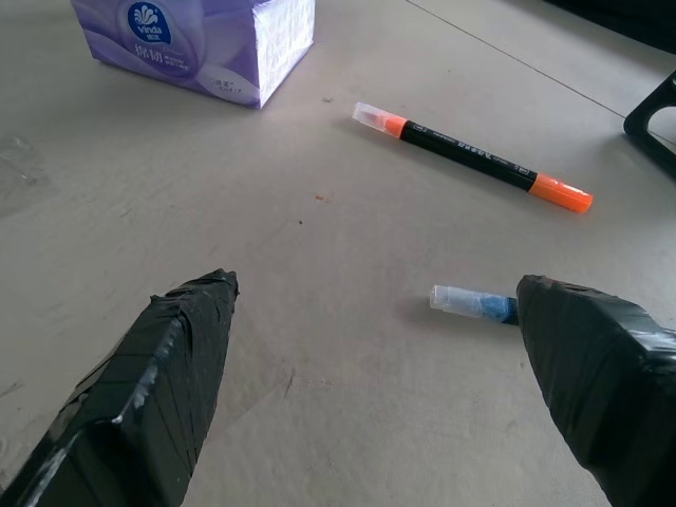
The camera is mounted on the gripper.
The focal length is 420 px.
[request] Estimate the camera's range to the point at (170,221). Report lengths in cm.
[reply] 20.0 cm
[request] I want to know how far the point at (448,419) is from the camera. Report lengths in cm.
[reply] 15.7 cm
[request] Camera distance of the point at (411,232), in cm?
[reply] 20.9 cm
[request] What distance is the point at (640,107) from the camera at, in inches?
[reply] 10.5 in
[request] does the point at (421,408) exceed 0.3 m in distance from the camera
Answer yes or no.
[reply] No
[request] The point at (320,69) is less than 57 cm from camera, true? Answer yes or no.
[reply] Yes
